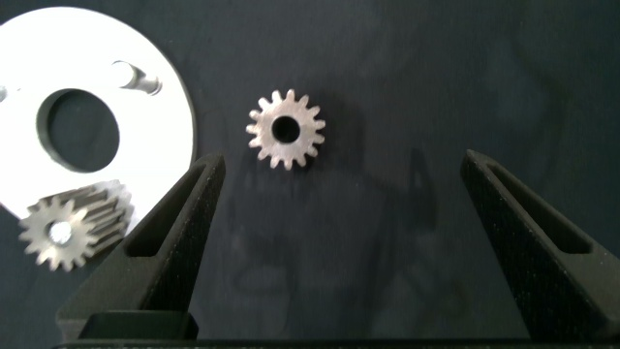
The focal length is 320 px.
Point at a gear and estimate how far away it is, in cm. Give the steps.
Pixel: (287, 149)
Edges: (259, 103), (312, 156)
Apparent span = √((312 - 259)² + (156 - 103)²) = 75 px
True span ≈ 4.0 cm
Distance = focal length · true span / apparent span = 320 · 4.0 / 75 = 17.1 cm
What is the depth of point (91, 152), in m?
0.20
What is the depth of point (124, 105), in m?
0.18
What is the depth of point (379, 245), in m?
0.20
